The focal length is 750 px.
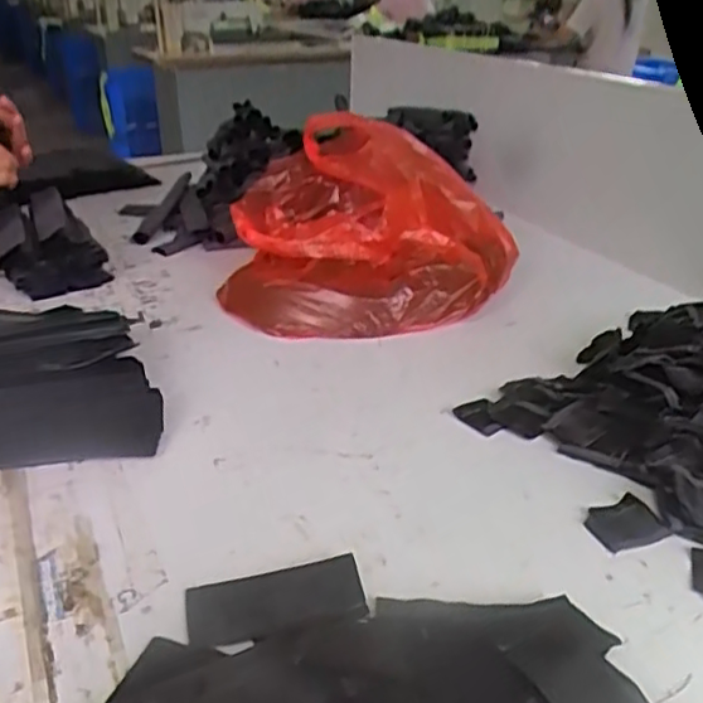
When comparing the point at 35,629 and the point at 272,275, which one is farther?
the point at 272,275

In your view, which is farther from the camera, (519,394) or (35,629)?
(519,394)

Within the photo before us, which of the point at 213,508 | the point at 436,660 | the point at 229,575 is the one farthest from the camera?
the point at 213,508

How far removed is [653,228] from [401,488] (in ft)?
3.347

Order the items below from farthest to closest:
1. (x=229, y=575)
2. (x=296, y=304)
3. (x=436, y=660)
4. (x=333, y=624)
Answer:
1. (x=296, y=304)
2. (x=229, y=575)
3. (x=333, y=624)
4. (x=436, y=660)

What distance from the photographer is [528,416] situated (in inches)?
27.69

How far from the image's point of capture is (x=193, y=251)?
3.800 feet

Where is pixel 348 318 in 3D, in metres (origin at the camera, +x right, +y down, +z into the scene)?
(-0.004, -0.038, 0.865)

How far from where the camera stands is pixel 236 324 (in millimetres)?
913

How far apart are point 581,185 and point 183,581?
1158 mm

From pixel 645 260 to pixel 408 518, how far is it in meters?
1.073

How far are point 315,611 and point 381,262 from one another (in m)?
0.556

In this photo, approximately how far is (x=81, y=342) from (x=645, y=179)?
1089 mm

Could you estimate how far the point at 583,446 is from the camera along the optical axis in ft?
2.160

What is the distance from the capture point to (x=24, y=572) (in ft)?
1.752

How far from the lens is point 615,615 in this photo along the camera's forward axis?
498 millimetres

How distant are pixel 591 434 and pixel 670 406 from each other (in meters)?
0.070

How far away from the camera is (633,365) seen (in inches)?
27.60

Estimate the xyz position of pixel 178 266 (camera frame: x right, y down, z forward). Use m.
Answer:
(-0.251, -0.123, 1.089)

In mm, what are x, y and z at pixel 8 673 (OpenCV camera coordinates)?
(-207, 194, 454)

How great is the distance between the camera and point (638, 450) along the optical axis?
25.07 inches

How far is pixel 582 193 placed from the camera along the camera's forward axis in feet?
4.702

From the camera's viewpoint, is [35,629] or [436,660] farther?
[35,629]
